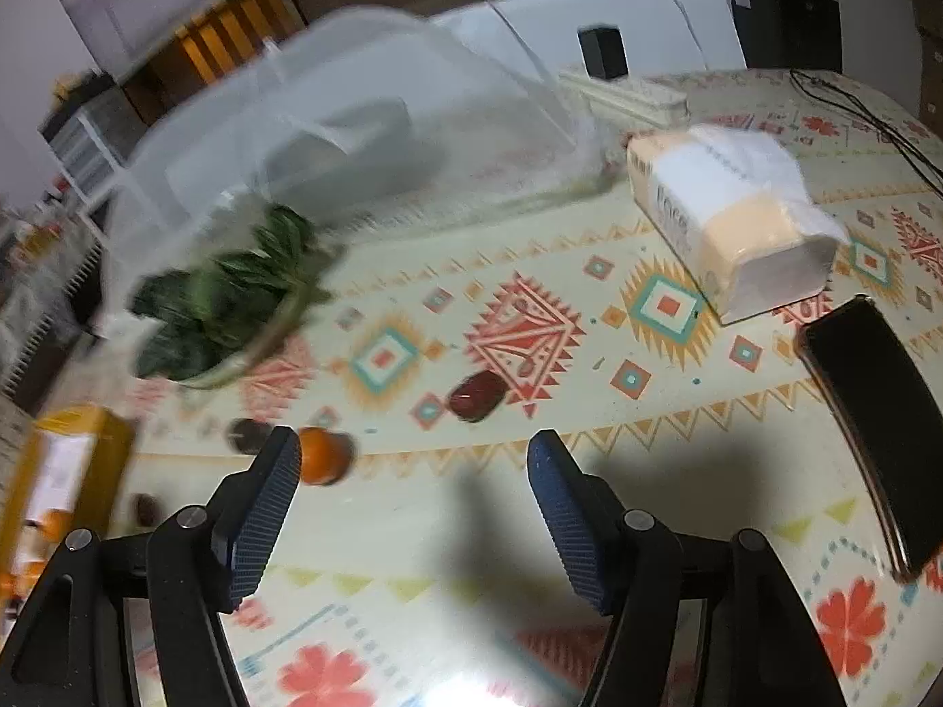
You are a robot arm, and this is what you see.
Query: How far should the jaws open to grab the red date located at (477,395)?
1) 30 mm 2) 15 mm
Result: 1
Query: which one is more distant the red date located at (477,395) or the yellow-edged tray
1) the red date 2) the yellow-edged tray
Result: 2
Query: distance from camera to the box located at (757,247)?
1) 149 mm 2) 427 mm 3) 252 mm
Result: 1
